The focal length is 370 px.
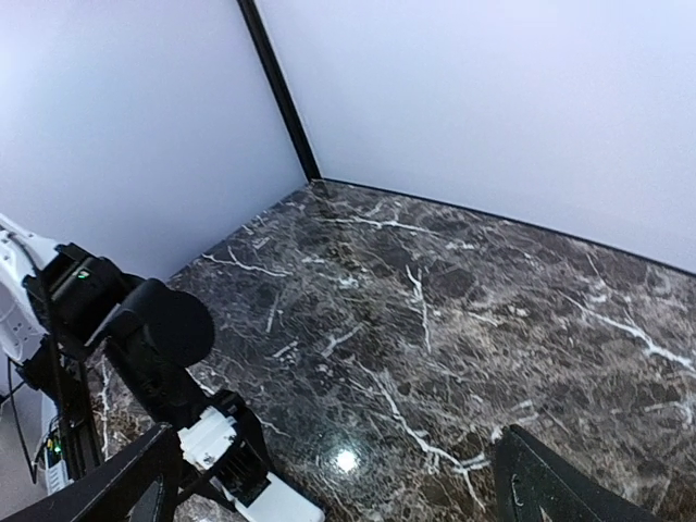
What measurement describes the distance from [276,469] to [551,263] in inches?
17.21

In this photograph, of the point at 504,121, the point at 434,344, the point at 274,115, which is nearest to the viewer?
the point at 434,344

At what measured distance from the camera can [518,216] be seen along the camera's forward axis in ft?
1.893

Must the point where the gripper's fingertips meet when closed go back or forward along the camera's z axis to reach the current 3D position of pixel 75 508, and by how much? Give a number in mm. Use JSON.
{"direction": "back", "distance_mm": 44}

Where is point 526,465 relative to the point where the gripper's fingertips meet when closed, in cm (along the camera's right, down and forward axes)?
(4.6, -0.2, -1.9)

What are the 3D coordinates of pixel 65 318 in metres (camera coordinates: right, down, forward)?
(-0.214, 0.044, 0.237)

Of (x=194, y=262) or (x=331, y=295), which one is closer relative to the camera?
(x=331, y=295)

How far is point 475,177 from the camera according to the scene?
0.604 meters

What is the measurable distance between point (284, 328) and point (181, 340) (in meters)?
0.290

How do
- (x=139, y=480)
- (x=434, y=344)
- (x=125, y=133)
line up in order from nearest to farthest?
1. (x=139, y=480)
2. (x=434, y=344)
3. (x=125, y=133)

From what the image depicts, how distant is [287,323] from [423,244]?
248 millimetres

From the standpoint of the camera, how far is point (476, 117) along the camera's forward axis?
531 mm

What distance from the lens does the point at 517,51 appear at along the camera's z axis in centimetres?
41.3

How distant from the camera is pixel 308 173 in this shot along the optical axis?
1001 mm

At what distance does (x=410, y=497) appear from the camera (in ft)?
0.953

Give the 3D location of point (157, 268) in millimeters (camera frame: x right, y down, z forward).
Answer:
(-419, 14, 797)

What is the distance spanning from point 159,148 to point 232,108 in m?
0.204

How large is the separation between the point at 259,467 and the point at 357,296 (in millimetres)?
325

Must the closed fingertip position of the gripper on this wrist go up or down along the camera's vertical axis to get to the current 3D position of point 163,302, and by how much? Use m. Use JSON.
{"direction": "up", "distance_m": 0.022}

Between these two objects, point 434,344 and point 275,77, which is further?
point 275,77

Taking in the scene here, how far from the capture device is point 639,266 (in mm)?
392

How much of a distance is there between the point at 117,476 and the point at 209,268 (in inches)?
28.55

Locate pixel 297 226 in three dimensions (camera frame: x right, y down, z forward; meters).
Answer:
(-0.084, -0.073, 0.774)

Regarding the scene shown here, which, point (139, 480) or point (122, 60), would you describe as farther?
point (122, 60)

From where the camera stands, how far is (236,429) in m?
0.290

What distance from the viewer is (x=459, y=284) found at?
1.617 feet

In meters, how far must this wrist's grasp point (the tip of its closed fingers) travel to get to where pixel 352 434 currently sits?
0.300
